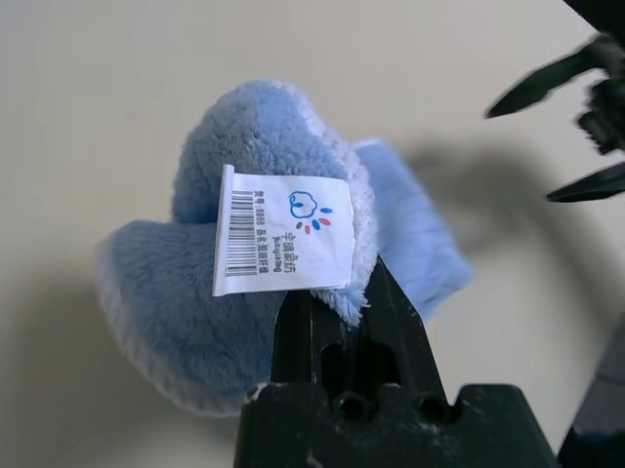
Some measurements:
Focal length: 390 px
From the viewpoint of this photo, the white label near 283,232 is 10.4 centimeters away.
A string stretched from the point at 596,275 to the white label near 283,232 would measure 32.1 centimeters.
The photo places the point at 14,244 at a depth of 19.6 centimeters.
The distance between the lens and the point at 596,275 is 31.4 centimeters.
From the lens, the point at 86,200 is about 21.6 centimeters away.
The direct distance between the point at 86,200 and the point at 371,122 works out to 21.1 centimeters.
